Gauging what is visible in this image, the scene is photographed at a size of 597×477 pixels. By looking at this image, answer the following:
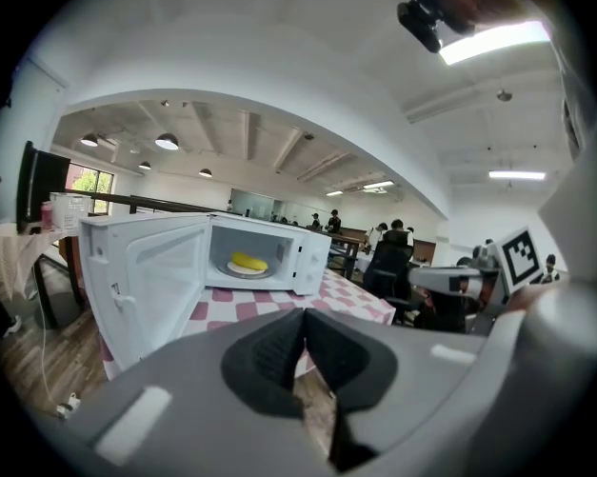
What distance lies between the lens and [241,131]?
3.614m

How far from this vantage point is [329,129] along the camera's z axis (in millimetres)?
1384

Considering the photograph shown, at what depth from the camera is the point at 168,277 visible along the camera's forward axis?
0.625 feet

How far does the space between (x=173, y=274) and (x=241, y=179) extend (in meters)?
5.728

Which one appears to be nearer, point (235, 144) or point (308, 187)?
point (235, 144)

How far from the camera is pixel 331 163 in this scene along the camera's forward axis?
4264 millimetres

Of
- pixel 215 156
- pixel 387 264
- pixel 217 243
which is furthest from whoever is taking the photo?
pixel 215 156

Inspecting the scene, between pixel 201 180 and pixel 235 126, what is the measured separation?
2331mm

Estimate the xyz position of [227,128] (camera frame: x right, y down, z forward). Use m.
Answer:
(-2.134, -3.292, 3.392)

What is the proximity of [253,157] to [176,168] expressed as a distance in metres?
2.939

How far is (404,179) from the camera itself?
2003mm

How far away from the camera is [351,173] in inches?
186.56

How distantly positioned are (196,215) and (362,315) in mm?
605

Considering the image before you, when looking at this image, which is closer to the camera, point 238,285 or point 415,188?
point 238,285

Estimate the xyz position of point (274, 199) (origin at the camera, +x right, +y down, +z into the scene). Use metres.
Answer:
(-0.961, -1.580, 5.637)

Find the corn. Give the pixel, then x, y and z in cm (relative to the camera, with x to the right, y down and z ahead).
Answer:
(247, 261), at (-20.8, 9.3, 56.0)

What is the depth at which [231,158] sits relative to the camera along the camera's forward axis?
477.7 centimetres

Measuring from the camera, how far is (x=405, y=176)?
1.984 meters
